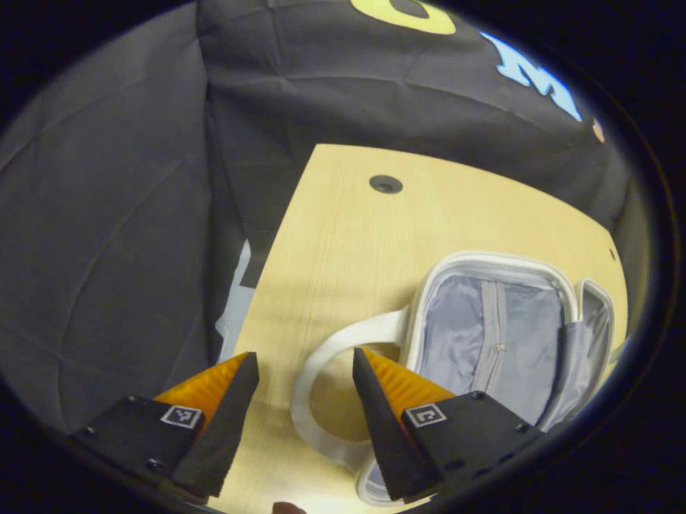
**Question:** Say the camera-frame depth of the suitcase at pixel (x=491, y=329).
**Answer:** 184 mm from the camera.

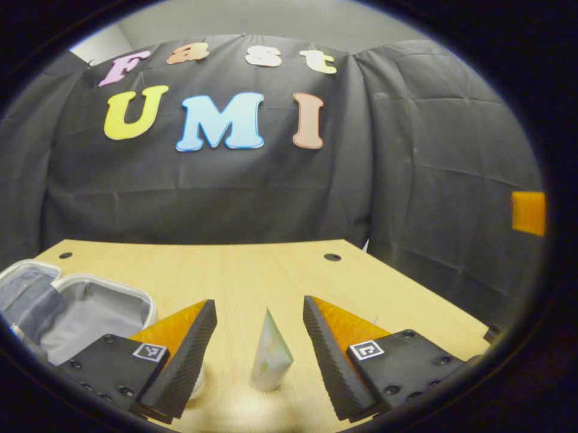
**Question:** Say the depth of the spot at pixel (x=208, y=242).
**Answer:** 798 mm from the camera.

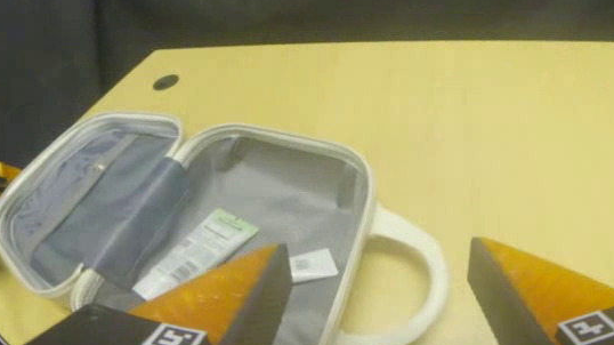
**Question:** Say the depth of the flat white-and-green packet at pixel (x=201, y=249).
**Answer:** 345 mm from the camera.

